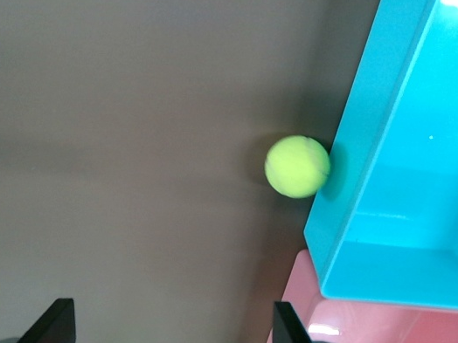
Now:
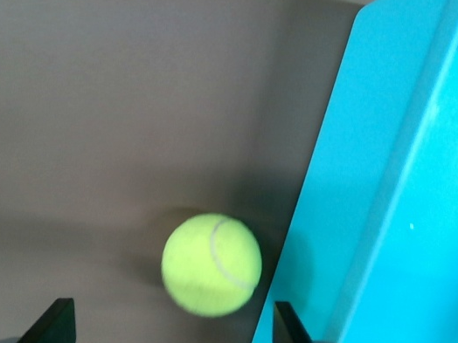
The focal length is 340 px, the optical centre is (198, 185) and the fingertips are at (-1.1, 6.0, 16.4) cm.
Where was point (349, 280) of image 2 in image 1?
[362, 175]
